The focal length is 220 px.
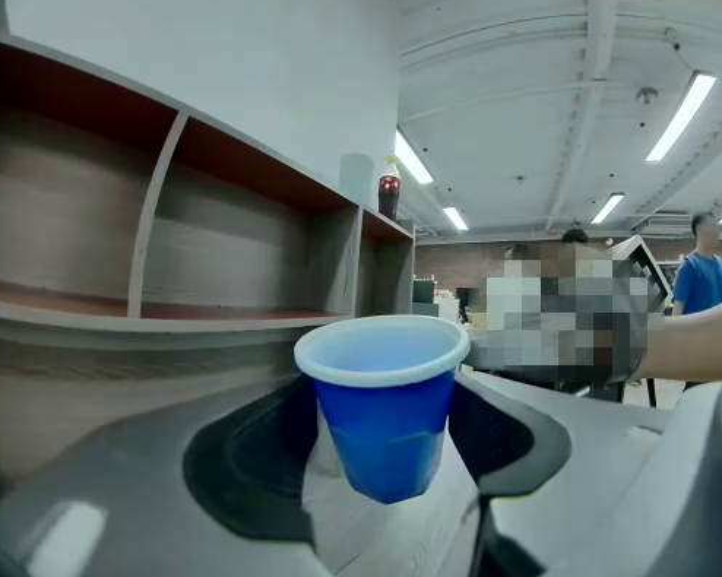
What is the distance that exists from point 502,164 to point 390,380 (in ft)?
11.14

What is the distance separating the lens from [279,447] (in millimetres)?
83

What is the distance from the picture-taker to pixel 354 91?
545 mm

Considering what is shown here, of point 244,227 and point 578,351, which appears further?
point 244,227

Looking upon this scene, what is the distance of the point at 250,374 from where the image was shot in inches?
14.87

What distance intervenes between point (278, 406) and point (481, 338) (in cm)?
15.8

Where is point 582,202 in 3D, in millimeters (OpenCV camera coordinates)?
(3905, -1470, 2613)

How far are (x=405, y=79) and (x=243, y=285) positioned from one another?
2182mm

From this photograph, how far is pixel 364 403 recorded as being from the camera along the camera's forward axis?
0.09 metres

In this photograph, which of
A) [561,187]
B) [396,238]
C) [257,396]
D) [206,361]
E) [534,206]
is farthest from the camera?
[534,206]

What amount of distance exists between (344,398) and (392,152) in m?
0.88

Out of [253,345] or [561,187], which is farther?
[561,187]

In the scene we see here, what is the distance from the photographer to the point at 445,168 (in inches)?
107.02

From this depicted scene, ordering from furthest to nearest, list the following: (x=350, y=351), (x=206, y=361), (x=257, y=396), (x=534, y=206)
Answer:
1. (x=534, y=206)
2. (x=206, y=361)
3. (x=350, y=351)
4. (x=257, y=396)

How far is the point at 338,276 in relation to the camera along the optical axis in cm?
41.6

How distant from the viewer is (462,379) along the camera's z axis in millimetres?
95

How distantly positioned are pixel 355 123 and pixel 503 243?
5060 mm

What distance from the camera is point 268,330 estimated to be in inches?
15.88

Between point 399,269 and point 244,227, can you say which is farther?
point 399,269

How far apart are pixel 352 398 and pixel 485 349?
0.13 m

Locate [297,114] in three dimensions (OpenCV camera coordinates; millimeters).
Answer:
(-153, -388, 408)

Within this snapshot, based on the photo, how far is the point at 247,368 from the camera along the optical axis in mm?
373

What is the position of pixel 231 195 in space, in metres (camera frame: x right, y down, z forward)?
(-0.222, -0.153, 0.330)
